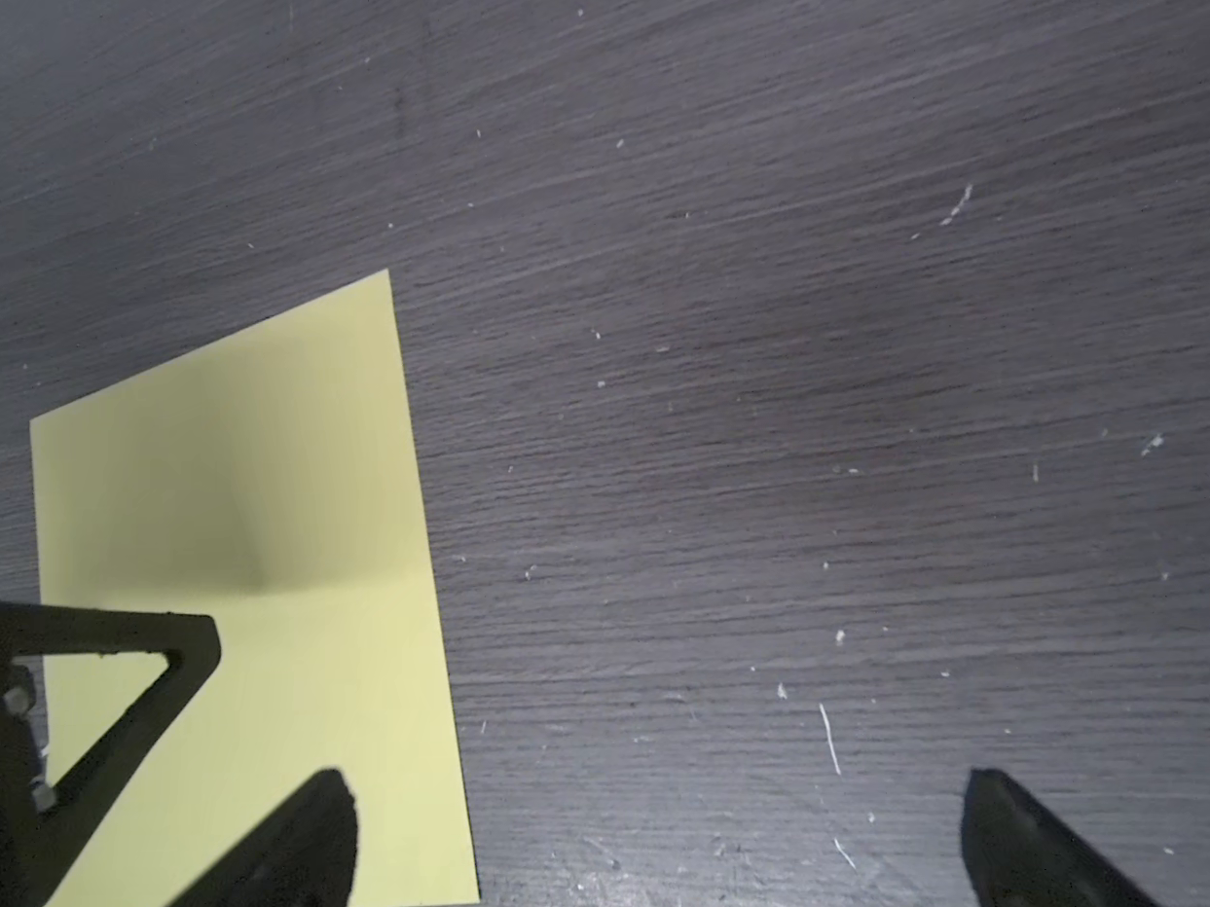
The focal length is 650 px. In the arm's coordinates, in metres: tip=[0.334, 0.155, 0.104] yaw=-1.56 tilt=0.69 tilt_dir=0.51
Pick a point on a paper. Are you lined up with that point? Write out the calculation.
Paper: at (251, 497)
Going straight down, the gripper lands at: (776, 666)
Error right in the picture ≈ -0.193 m
Error up in the picture ≈ 0.044 m
Picture right, in the arm's axes = (cos(yaw), sin(yaw)) = (cos(-1.56), sin(-1.56)) = (0.011, -1.000)
Picture up, in the arm's axes = (-sin(yaw), cos(yaw)) = (1.000, 0.011)
Move = error right · picture right + error up · picture up = -0.193 · (0.011, -1.000) + 0.044 · (1.000, 0.011) = (0.042, 0.193) m
New position = tip + move = (0.334, 0.155) + (0.042, 0.193) = (0.376, 0.348) m
Length of the move = √(0.042² + 0.193²) = 0.198 m
Lined up (within 0.02 m)? 0.198 ≥ 0.02, so no
